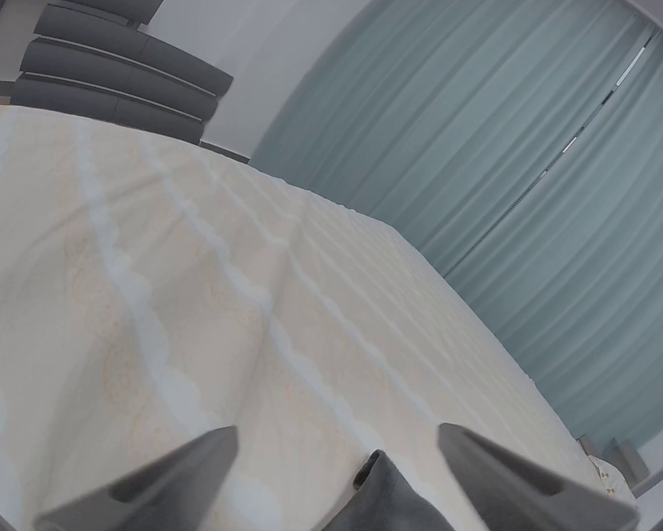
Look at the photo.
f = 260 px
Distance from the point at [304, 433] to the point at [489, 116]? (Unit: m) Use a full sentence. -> The 3D distance between the point at [489, 116] and the point at [304, 433] comes to 1.622 m.
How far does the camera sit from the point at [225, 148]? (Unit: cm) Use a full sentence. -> The depth of the point at [225, 148] is 176.0 cm.
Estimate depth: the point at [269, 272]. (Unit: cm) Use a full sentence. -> The point at [269, 272] is at a depth of 19.9 cm.
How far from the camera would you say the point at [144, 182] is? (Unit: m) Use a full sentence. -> In this image, the depth of the point at [144, 182] is roughly 0.184 m.
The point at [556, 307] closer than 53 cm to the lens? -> no
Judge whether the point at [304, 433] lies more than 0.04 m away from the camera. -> yes
